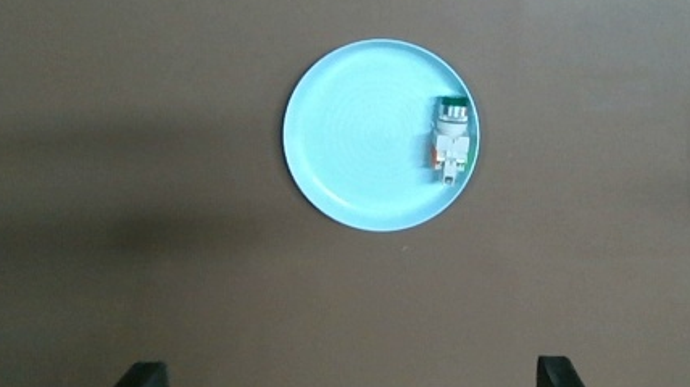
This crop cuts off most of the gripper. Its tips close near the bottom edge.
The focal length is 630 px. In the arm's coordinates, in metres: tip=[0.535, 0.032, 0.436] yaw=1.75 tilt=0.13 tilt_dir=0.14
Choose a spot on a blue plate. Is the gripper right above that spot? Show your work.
Blue plate: pixel (360, 113)
Going straight down, the gripper lands at: (386, 101)
Error right in the picture ≈ -0.025 m
Error up in the picture ≈ -0.012 m
Picture right, in the arm's axes = (cos(yaw), sin(yaw)) = (cos(1.75), sin(1.75)) = (-0.178, 0.984)
Picture up, in the arm's axes = (-sin(yaw), cos(yaw)) = (-0.984, -0.178)
Move = error right · picture right + error up · picture up = -0.025 · (-0.178, 0.984) + (-0.012) · (-0.984, -0.178) = (0.016, -0.022) m
Goal = tip + move = (0.535, 0.032) + (0.016, -0.022) = (0.551, 0.010) m
Length of the move = √(0.016² + (-0.022)²) = 0.027 m
Lined up (within 0.02 m)? 0.027 ≥ 0.02, so no
